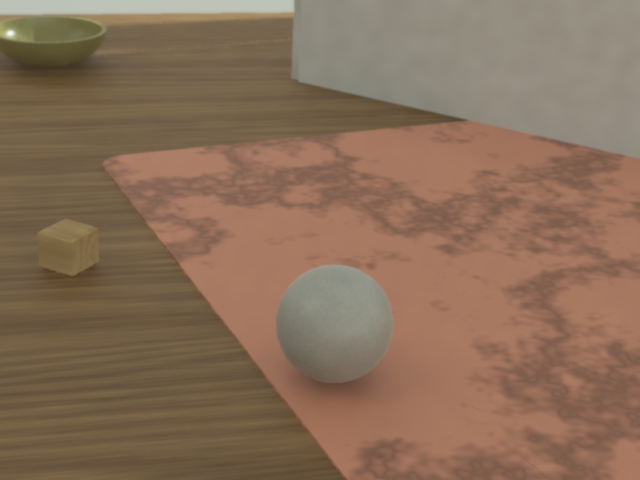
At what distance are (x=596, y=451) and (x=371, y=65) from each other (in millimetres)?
414

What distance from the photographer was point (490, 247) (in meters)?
0.553

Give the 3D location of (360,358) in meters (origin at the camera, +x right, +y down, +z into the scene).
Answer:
(0.014, 0.041, 0.412)

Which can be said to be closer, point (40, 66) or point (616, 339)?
point (616, 339)

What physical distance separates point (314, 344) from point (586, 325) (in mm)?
134

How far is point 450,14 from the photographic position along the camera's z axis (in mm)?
720

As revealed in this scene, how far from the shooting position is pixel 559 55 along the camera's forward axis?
0.689m

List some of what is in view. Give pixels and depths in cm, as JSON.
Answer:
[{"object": "block", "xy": [68, 247], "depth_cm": 49.9}, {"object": "bowl", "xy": [50, 33], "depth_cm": 85.0}]

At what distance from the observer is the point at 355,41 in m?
0.764

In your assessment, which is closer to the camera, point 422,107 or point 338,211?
point 338,211

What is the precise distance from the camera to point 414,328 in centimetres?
47.4

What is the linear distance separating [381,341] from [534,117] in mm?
332

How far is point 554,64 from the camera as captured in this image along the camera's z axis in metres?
0.692

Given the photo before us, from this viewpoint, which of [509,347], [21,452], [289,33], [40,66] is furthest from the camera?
[289,33]

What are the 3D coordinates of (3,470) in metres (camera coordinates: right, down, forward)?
(-0.101, 0.073, 0.374)

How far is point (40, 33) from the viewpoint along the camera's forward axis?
0.848 metres

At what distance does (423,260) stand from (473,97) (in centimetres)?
22.2

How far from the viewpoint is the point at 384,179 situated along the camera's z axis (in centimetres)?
63.1
